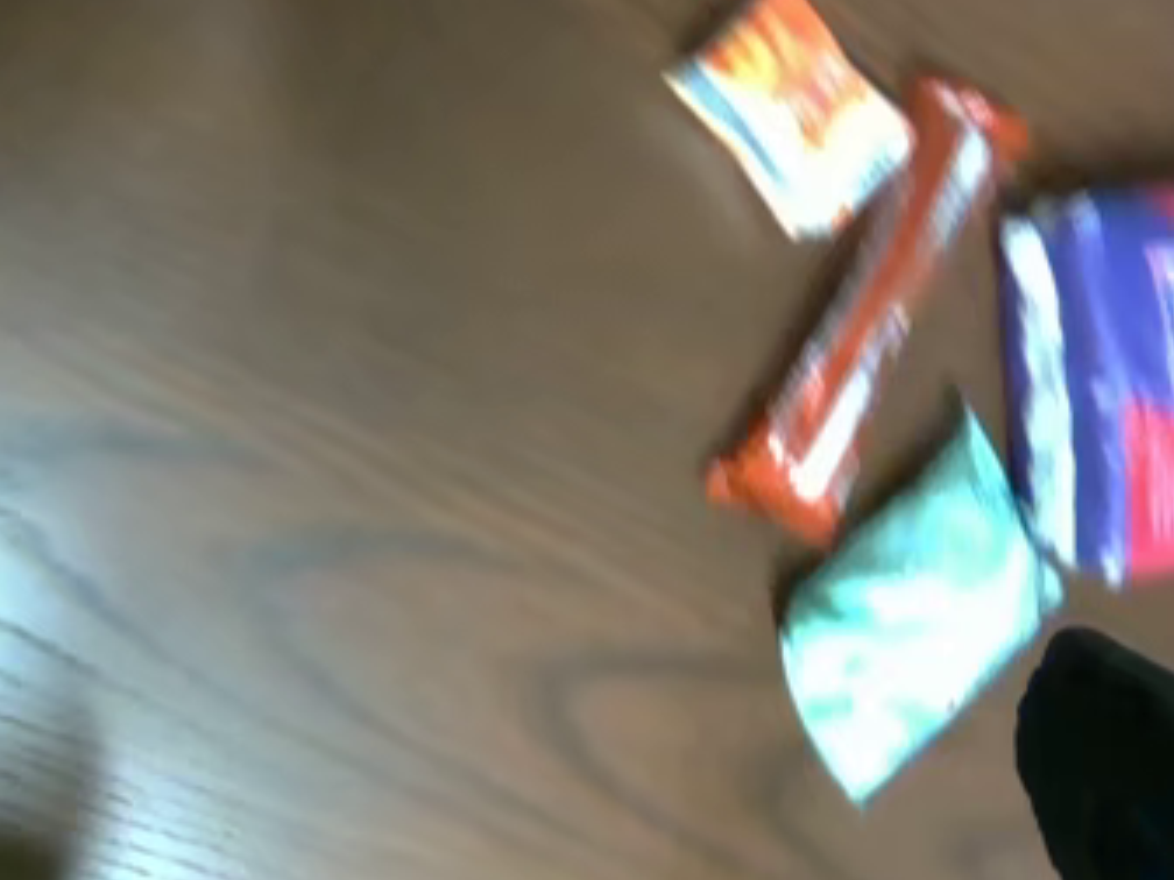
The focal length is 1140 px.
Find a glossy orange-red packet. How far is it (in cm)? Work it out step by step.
Pixel: (784, 476)
Edge pixels: (766, 515), (976, 93)
Size in pixels = sqrt((976 - 766)**2 + (515 - 93)**2) = 471 px
True size ~ 17.5 cm
Distance = focal length * true size / size in pixels = 1140 * 17.5 / 471 = 42.4 cm
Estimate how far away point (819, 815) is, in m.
0.425
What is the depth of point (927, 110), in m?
0.416
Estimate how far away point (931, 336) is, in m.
0.435
